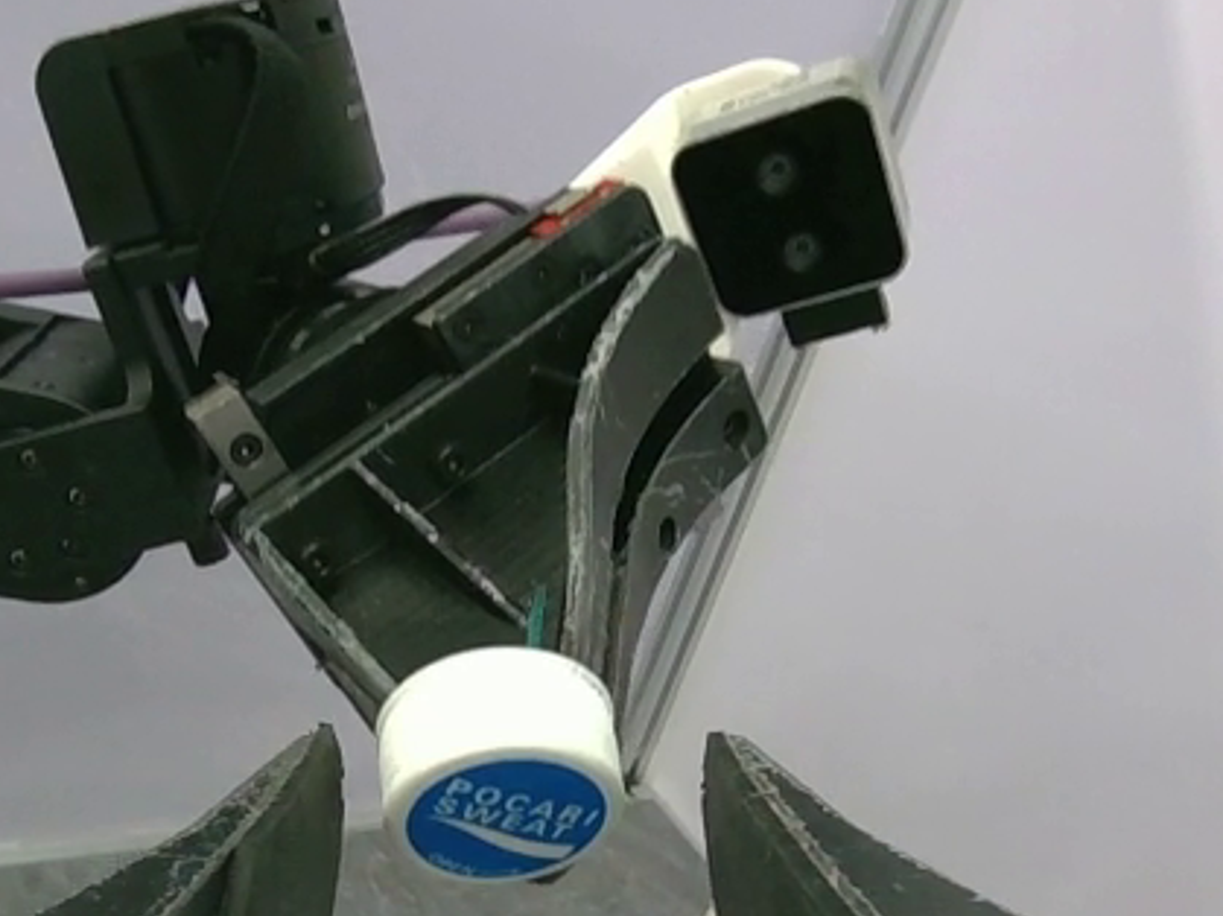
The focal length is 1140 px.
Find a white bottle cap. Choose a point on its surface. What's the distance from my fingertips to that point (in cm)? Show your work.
Where the fingertips would meet: pixel (522, 768), depth ~ 14.9 cm
White bottle cap: pixel (500, 754), depth ~ 13.0 cm
Forward = object depth - fingertip depth = 13.0 - 14.9 = -1.9 cm
Right of the fingertips ~ -0.2 cm
Down from the fingertips ~ -0.4 cm
Straight-line distance = sqrt(forward**2 + right**2 + down**2) = sqrt((-1.9)**2 + (-0.2)**2 + (-0.4)**2) = 2.0 cm
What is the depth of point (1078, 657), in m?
0.719
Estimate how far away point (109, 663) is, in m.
0.791
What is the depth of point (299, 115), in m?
0.245
